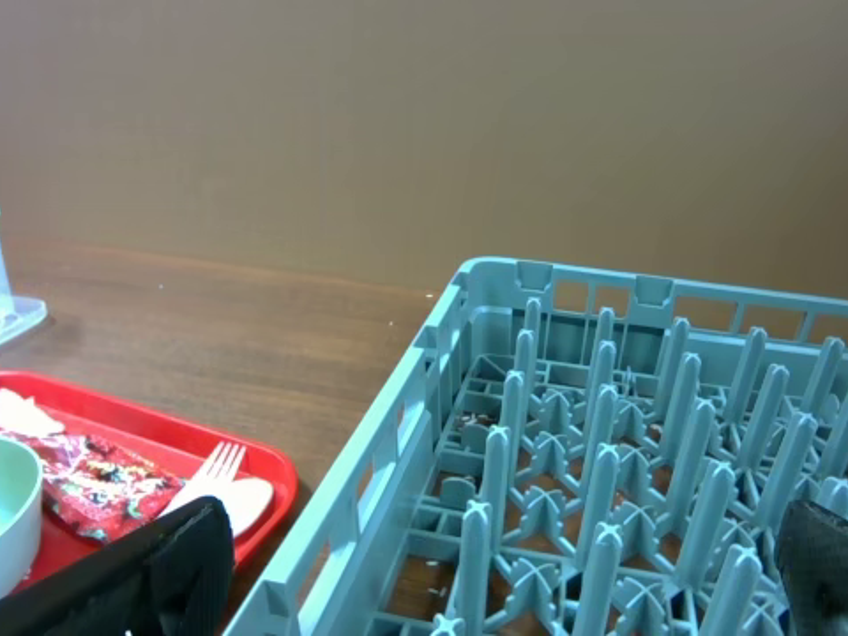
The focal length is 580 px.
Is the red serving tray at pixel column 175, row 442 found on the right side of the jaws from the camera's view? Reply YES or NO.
NO.
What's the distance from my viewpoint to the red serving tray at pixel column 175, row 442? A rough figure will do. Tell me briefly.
About 376 mm.
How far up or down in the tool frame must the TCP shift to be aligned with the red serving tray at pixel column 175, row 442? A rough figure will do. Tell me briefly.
It's 161 mm down in the gripper's frame.
